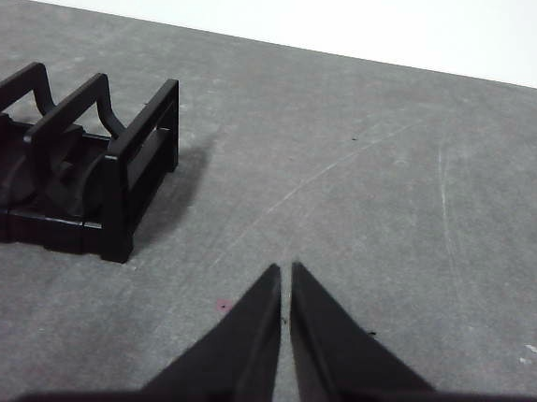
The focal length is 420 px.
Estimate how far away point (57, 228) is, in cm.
26.0
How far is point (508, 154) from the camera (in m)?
0.48
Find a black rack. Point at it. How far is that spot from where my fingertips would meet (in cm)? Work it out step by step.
Where the fingertips would meet: pixel (287, 277), depth ≈ 12.3 cm
Black rack: pixel (62, 187), depth ≈ 26.0 cm
Forward = object depth - fingertip depth = 26.0 - 12.3 = 13.7 cm
Right of the fingertips ≈ -13.7 cm
Down from the fingertips ≈ -2.3 cm
Total distance = √(forward² + right² + down²) = √(13.7² + (-13.7)² + (-2.3)²) = 19.5 cm
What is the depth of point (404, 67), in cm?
70.2
